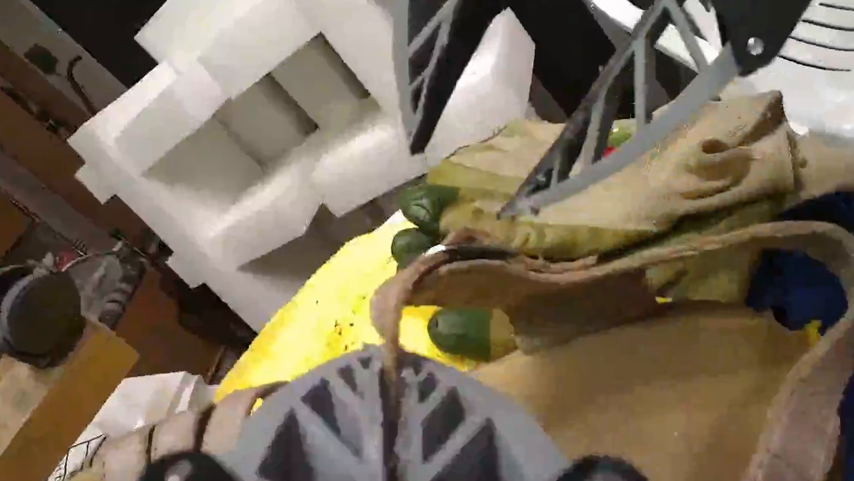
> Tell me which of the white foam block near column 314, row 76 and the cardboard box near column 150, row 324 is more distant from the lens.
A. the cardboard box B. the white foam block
A. the cardboard box
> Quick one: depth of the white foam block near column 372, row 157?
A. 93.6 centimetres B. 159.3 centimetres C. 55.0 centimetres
A. 93.6 centimetres
